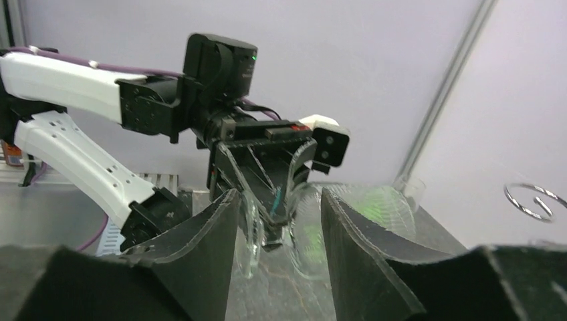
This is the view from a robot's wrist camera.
So how far away from us is the point at (519, 132) in this picture?
67.6 cm
What's farther from the viewpoint: the point at (222, 249) or the point at (368, 170)?
the point at (368, 170)
Which object lies further away from the lens, the point at (320, 255) or the point at (507, 71)?
the point at (507, 71)
How long would a straight line from the point at (519, 132) to the point at (443, 46) be?
29.7 cm
